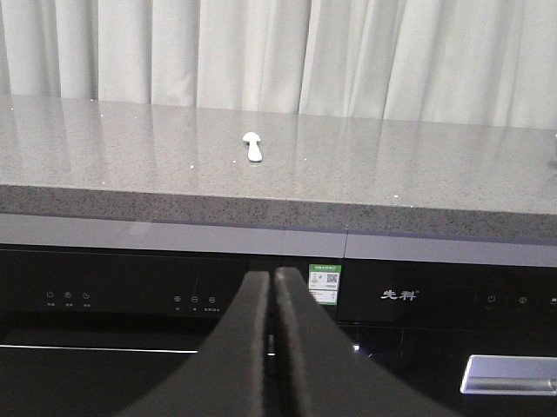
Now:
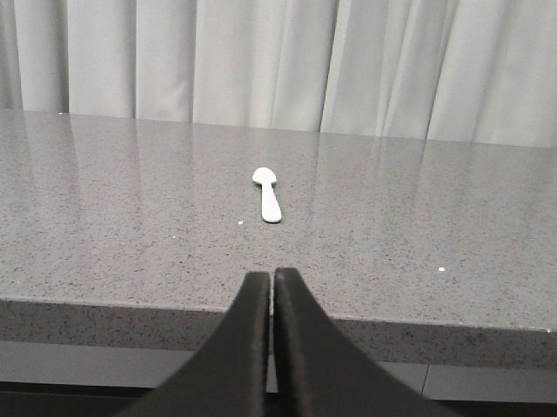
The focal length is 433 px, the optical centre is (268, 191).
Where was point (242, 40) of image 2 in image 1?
[235, 41]
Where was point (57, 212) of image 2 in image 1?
[112, 155]
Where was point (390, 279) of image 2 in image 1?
[325, 186]
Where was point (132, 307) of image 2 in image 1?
[172, 193]
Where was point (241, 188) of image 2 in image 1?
[235, 145]
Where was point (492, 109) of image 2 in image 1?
[434, 94]
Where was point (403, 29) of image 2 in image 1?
[361, 31]
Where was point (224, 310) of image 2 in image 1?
[224, 195]
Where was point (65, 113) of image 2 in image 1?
[95, 100]
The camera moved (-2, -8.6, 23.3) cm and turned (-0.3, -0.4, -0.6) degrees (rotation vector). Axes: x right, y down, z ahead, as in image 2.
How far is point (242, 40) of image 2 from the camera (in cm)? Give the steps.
Same point in image 1: (235, 41)
Lens distortion: small
With the camera's turn undone = (235, 41) rotated by (0.3, 0.4, 0.6) degrees = (240, 38)
Shift in x = 240 - 242 = -2 px, too small to triangulate
Estimated depth ≈ 86.8 cm
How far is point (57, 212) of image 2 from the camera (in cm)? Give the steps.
Same point in image 1: (112, 155)
Lens distortion: small
With the camera's turn undone = (112, 155) rotated by (0.3, 0.4, 0.6) degrees = (116, 151)
Shift in y = 151 - 212 = -61 px
Pixels from centre = 151 - 191 = -40 px
Depth = (focal length × move down - pixels from centre × move ahead) / shift = (433 × (-8.6) - (-40) × 23.3) / (-61) = (-3723.8 - (-932)) / (-61) = -2791.8 / (-61) = 45.8 cm
